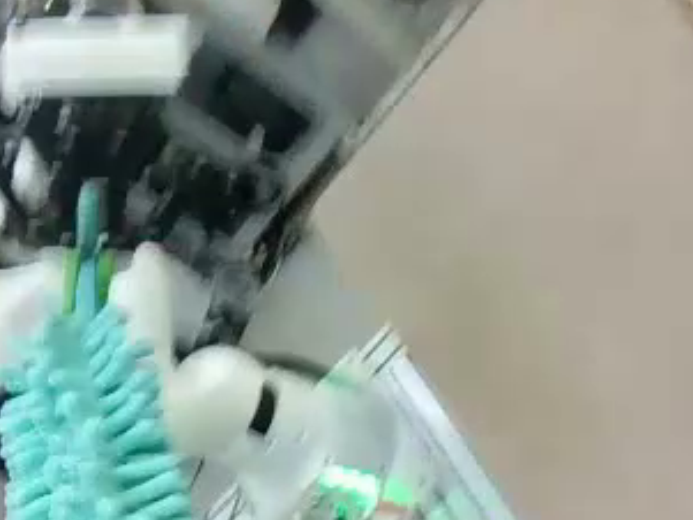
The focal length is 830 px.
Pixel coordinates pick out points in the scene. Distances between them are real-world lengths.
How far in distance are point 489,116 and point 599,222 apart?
204 mm

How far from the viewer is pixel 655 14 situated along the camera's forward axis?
0.75m

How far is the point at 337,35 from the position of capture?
3086 millimetres

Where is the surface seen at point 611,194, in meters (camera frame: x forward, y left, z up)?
(0.702, -0.233, 0.060)

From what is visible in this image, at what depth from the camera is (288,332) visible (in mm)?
2427

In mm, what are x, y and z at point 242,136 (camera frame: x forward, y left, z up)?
(2668, 331, 405)

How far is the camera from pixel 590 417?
24.58 inches

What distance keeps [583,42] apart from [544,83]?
60 mm

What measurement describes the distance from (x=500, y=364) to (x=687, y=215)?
20.6cm

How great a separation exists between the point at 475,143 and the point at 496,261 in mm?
150

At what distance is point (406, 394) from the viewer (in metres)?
0.95

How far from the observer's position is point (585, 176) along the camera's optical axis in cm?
73.1

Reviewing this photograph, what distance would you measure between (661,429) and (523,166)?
1.005 ft

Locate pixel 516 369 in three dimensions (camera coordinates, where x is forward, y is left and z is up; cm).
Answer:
(69.2, -14.6, -9.1)

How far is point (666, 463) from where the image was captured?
22.11 inches

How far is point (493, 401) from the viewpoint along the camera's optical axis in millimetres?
696

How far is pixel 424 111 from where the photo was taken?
0.93 metres

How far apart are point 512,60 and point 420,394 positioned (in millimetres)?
389
